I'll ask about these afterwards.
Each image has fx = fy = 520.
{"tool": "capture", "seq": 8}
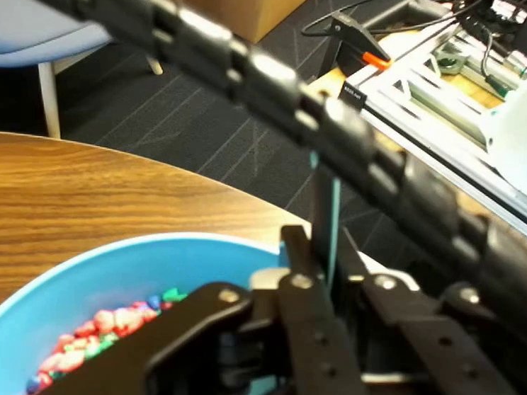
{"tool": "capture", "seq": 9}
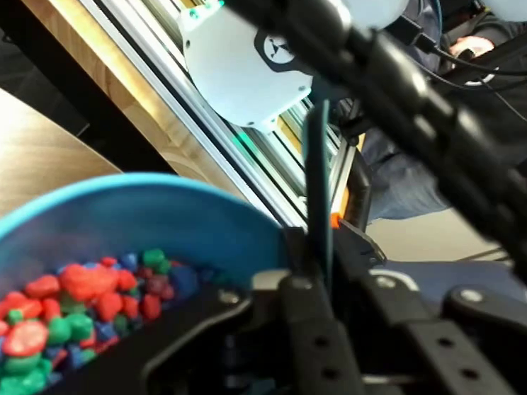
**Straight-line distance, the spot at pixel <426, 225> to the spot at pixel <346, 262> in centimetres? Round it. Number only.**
218

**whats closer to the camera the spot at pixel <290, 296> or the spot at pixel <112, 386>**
spot at pixel <112, 386>

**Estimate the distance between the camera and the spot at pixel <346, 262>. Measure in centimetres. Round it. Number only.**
14

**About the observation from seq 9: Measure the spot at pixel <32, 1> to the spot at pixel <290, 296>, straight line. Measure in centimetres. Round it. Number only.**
52

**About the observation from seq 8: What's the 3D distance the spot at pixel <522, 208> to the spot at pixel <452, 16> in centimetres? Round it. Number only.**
33

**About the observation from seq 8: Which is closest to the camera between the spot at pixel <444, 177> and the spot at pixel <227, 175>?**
spot at pixel <444, 177>

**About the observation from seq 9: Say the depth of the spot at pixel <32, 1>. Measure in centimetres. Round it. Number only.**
52

